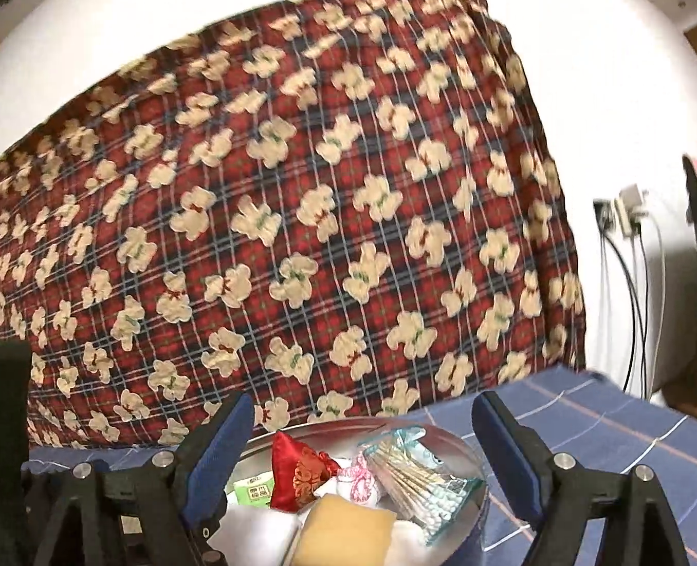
- which farther the round metal tin located at [466, 448] or the yellow sponge located at [343, 540]: round metal tin
- estimated depth of the red pouch located at [297, 473] (cm): 22
- the spot at pixel [410, 222] farther than the spot at pixel [275, 503] by (cm): 25
- depth to the spot at pixel [409, 431] (cm): 25
- more distant: the spot at pixel [222, 359] or the spot at pixel [609, 229]: spot at pixel [609, 229]
- the spot at pixel [195, 66] z distance from camera (cm): 42
- 3D distance between the yellow sponge located at [343, 540] and the round metal tin located at [466, 448] (cm): 13
- the spot at pixel [561, 282] depth (cm): 45
